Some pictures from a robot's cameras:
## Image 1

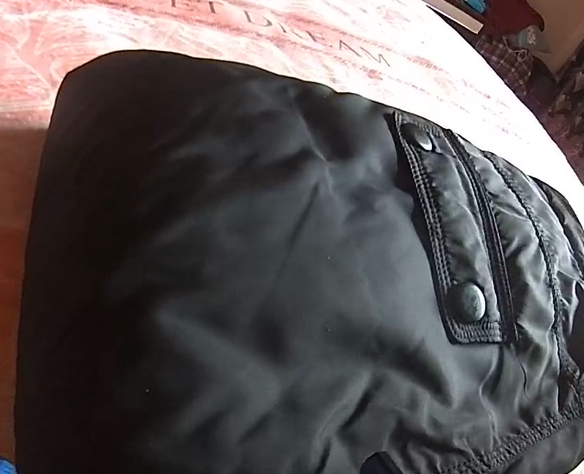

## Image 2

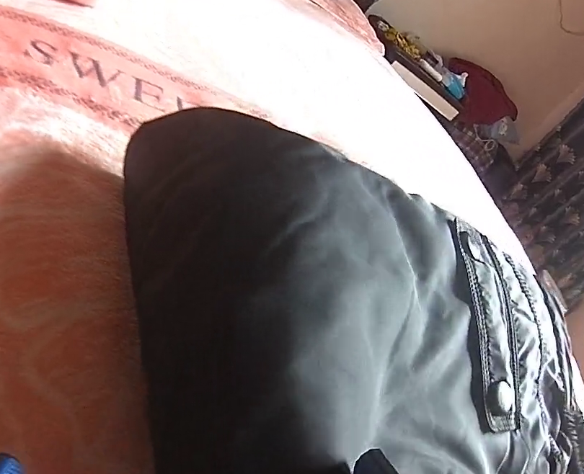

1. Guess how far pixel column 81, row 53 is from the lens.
12 inches.
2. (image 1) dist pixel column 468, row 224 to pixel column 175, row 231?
5 inches.
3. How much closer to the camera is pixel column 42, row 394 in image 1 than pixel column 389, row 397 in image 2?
2 inches.
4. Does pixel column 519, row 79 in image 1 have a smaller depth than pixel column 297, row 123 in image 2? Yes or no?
No.
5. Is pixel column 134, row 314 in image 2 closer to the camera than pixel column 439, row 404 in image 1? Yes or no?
No.
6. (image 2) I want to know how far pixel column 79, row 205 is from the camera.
8 inches.
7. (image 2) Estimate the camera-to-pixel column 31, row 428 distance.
5 inches.
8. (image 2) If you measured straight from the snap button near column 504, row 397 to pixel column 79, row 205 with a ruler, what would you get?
9 inches.
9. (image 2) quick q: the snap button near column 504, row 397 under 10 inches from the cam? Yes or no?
Yes.
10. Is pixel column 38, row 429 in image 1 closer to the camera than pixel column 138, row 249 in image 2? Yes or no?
Yes.
